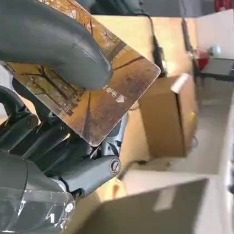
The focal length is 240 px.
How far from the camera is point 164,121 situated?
2.370ft

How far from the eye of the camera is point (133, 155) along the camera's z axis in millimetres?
695

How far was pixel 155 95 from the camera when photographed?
0.706 meters

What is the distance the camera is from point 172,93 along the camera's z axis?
683 mm

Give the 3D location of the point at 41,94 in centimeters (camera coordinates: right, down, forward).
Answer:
(-3.9, -1.1, 12.0)

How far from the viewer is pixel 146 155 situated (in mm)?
774

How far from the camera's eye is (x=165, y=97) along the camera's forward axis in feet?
2.283

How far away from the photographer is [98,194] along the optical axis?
0.531m

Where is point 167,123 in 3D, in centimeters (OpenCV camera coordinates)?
(14.8, 2.0, 72.2)

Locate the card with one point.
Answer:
(106, 97)

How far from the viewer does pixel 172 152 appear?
0.747 meters
